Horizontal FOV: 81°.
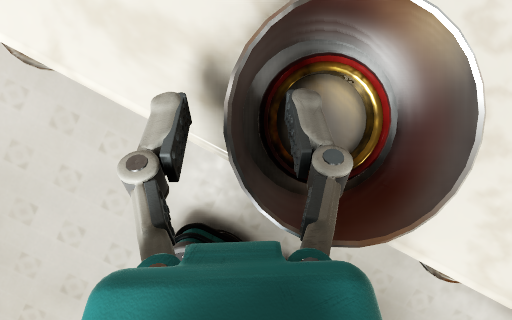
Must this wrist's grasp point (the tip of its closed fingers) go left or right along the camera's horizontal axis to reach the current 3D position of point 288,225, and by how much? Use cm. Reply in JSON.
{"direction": "right", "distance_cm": 2.1}

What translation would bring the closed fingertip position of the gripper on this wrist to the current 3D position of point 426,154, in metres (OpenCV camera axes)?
(0.091, 0.013, 0.028)

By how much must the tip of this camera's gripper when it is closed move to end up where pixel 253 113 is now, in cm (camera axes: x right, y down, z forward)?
(0.6, -1.1, 5.6)

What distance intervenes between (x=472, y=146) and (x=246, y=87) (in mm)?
105

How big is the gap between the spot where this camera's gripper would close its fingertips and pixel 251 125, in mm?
58

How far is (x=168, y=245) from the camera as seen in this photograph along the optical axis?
3.17 inches

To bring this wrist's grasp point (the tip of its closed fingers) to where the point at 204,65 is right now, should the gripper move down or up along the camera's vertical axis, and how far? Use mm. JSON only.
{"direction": "up", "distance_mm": 39}

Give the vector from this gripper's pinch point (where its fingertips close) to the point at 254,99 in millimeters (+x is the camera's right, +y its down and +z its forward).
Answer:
(6, -19, 55)

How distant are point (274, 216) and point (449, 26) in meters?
0.099

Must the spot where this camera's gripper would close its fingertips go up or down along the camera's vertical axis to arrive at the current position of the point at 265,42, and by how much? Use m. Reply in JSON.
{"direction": "up", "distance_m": 0.034}

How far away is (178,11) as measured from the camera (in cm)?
16.9

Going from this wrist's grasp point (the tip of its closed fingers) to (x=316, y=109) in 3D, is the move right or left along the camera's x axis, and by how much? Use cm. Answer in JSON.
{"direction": "right", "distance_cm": 3.0}

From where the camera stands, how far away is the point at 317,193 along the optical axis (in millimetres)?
87

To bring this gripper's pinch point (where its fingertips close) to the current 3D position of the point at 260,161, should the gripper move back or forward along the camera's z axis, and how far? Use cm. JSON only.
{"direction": "forward", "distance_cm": 6.0}

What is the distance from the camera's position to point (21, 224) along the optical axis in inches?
41.90

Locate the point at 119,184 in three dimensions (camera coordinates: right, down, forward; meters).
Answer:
(-0.477, 0.086, 1.052)

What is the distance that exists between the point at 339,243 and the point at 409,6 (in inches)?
3.82

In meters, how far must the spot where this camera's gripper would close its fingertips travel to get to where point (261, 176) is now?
0.055

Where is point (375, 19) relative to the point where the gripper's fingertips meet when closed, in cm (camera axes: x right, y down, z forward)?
(6.1, -4.7, 1.5)

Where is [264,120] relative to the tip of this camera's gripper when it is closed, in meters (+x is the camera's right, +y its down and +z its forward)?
(0.012, -0.006, 0.042)
